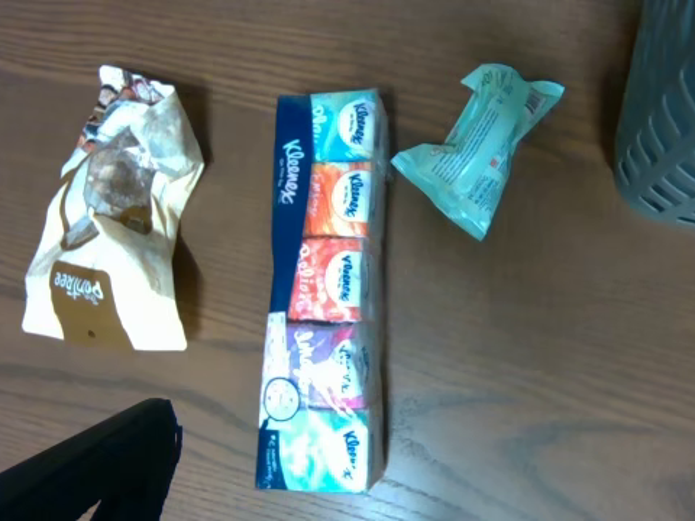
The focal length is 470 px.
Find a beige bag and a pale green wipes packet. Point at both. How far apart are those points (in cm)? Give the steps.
Beige bag: pixel (100, 303), depth ≈ 33.6 cm
Pale green wipes packet: pixel (458, 168), depth ≈ 33.0 cm
Gap in the image plane ≈ 27.4 cm
Depth gap = 33.6 - 33.0 = 0.6 cm
Straight-line distance = sqrt(gap in the image plane^2 + depth gap^2) = sqrt(27.4^2 + 0.6^2) = 27.4 cm
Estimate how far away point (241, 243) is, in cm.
37.6
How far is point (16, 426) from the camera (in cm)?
37.1
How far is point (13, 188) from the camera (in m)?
0.404
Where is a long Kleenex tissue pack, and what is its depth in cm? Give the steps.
Pixel: (319, 450)
Edge pixels: (318, 491), (324, 94)
Size in the image = sqrt((324 - 318)^2 + (491 - 94)^2) = 397 px
Physical size ≈ 26.1 cm
Depth = focal length * physical size / size in the image = 470 * 26.1 / 397 = 30.9 cm
